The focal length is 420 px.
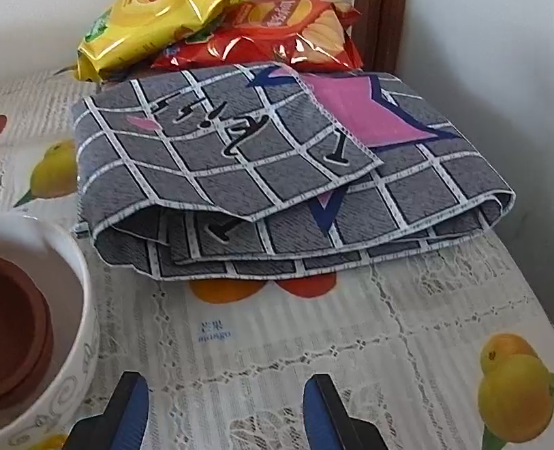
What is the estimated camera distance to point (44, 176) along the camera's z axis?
28.7 cm

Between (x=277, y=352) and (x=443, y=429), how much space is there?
0.093 meters

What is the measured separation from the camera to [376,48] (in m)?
0.544

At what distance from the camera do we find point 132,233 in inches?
8.14

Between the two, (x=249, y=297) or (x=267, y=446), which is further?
(x=249, y=297)

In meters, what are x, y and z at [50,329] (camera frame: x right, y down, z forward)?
(-0.099, 0.045, 0.162)

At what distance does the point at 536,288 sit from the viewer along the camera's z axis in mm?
377

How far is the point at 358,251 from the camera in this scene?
0.778ft

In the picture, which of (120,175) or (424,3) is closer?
(120,175)

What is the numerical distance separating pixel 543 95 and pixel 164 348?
386mm

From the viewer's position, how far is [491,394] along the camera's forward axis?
0.189 m

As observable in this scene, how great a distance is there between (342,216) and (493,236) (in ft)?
0.399

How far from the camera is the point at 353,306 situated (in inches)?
8.79

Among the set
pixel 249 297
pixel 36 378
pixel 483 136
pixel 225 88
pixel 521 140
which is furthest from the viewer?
pixel 483 136

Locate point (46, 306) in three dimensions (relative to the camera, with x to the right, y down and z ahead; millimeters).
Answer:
(-103, 35, 166)

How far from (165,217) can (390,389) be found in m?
0.151

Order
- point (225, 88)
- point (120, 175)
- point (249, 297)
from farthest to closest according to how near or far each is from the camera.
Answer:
point (225, 88) > point (249, 297) > point (120, 175)

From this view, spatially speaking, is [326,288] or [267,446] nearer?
[267,446]

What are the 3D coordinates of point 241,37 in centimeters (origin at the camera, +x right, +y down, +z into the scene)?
(-2.8, -17.3, 35.8)

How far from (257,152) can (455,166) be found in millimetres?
126

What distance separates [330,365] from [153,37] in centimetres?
31.1

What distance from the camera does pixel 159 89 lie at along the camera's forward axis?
29.4 cm

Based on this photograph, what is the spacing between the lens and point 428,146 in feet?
0.871
